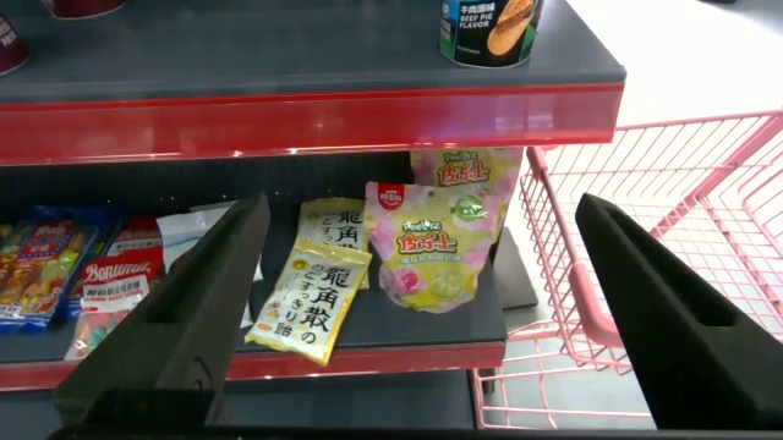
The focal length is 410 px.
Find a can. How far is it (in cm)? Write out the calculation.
Location: (487, 26)
Edge pixels: (441, 33), (536, 33)
Size in pixels = 536 - 441 = 95 px
Physical size ≈ 6.2 cm
Depth = focal length · physical size / size in pixels = 410 · 6.2 / 95 = 26.8 cm
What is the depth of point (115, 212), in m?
0.744
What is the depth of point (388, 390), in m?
0.914
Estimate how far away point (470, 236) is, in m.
0.519
